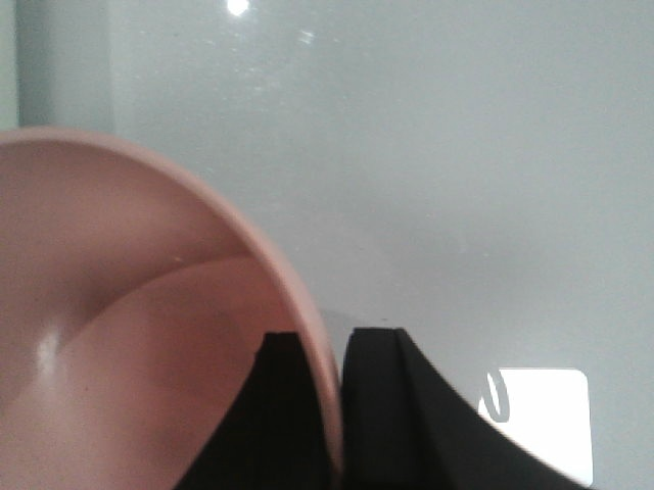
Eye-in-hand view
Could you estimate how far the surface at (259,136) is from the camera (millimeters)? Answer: 202
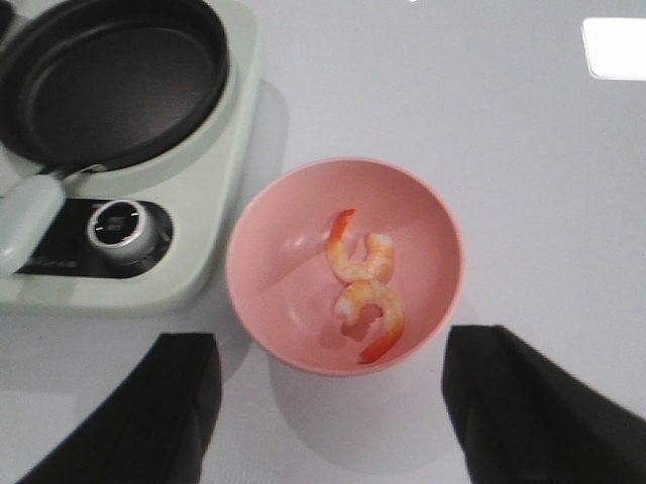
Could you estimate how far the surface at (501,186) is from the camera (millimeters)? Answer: 364
